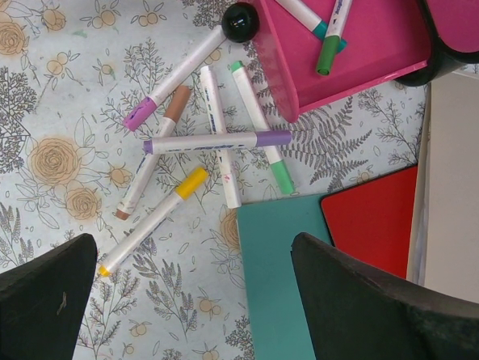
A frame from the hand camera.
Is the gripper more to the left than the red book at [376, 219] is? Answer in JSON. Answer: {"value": true}
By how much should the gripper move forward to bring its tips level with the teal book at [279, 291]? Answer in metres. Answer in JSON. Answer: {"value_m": 0.056}
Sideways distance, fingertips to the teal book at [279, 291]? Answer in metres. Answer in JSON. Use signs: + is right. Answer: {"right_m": 0.076}
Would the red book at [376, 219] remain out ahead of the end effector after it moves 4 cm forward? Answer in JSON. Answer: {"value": true}
